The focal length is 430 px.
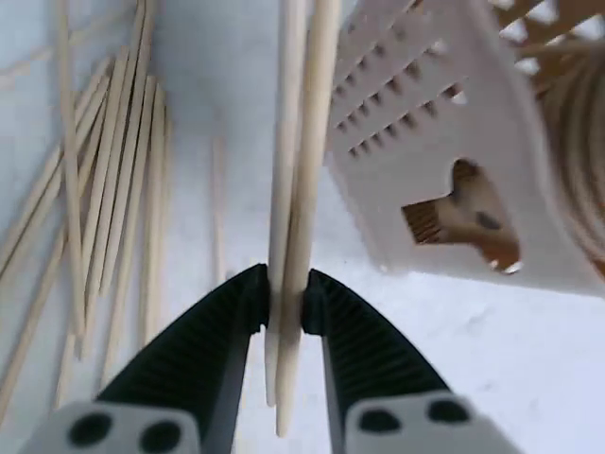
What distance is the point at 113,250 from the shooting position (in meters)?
0.239

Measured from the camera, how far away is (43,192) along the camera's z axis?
231mm

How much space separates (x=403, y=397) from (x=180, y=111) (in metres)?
0.215

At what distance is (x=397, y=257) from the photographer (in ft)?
0.858

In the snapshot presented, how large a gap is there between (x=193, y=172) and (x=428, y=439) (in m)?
0.210

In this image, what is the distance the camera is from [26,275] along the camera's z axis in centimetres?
22.8

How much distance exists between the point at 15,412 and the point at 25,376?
0.063ft

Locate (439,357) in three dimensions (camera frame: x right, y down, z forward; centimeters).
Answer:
(9.6, 9.3, 29.3)

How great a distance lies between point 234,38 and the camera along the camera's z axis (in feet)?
0.864

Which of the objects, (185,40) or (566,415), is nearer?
(185,40)

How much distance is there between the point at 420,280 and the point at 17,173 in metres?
0.249

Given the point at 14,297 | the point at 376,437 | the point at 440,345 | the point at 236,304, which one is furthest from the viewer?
the point at 440,345

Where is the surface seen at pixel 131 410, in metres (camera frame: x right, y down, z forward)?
(-0.029, 0.034, 0.077)

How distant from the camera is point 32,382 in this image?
0.743 feet

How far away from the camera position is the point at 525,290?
1.032 feet

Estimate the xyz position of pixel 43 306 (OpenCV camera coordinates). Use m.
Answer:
(-0.135, 0.046, 0.229)

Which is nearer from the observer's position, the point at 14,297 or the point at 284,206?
the point at 284,206

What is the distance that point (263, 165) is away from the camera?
265mm

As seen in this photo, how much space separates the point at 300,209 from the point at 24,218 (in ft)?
0.590

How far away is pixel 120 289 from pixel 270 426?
0.395 ft

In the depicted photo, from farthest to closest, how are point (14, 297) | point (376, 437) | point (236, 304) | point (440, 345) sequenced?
1. point (440, 345)
2. point (14, 297)
3. point (236, 304)
4. point (376, 437)

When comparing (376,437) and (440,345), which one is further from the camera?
(440,345)

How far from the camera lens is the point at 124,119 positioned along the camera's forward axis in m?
0.242
